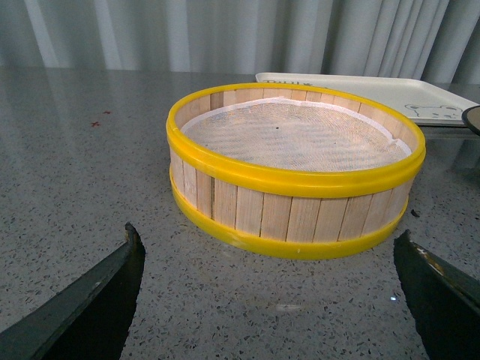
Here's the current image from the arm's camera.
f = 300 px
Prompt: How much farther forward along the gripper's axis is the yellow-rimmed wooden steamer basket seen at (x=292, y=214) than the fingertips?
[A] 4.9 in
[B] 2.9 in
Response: [B]

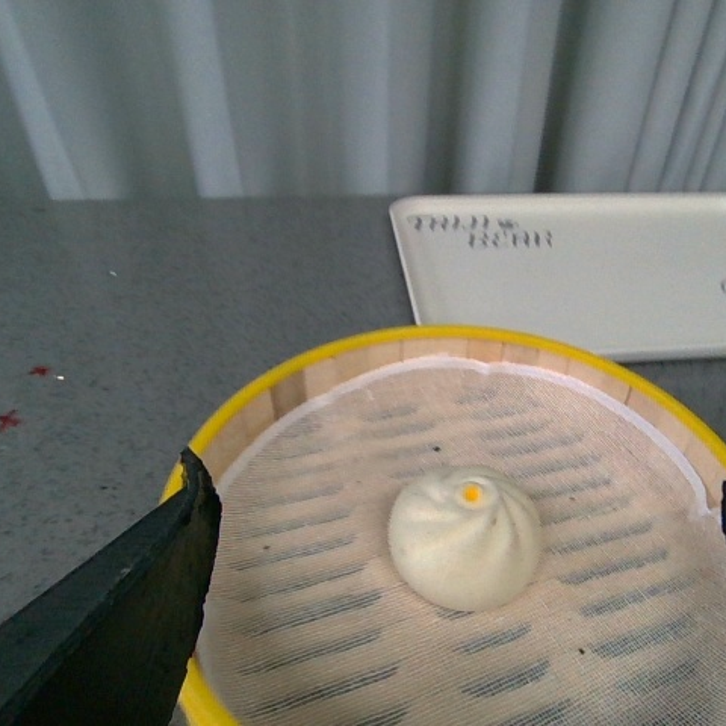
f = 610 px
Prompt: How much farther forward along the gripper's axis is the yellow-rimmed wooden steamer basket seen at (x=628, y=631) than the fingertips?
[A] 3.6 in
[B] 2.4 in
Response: [B]

